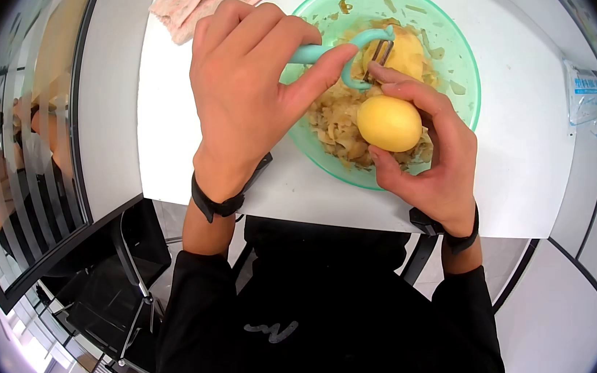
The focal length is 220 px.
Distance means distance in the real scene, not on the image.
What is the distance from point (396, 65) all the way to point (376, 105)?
7.9 cm

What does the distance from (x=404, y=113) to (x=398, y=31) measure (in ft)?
0.43

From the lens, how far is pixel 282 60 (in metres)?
0.12

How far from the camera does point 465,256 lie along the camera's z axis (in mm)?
251

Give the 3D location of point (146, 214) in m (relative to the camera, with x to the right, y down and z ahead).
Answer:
(-0.585, 0.103, 0.711)

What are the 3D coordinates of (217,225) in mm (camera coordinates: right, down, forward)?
(-105, 50, 272)

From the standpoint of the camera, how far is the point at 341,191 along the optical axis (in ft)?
1.01

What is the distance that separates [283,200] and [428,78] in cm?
26.7

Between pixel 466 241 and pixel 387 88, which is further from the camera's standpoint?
pixel 466 241

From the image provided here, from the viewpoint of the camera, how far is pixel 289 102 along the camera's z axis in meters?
0.15

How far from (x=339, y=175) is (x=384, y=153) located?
0.207 feet

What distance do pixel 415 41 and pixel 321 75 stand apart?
0.15 metres

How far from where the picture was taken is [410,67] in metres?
0.18

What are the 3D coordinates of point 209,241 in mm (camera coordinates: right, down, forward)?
(-123, 75, 284)

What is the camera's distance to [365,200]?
1.018ft

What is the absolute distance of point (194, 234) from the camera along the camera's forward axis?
0.28 metres

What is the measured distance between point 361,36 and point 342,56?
2.8cm

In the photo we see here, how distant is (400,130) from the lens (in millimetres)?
147

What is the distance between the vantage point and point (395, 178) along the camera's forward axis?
16.6 centimetres
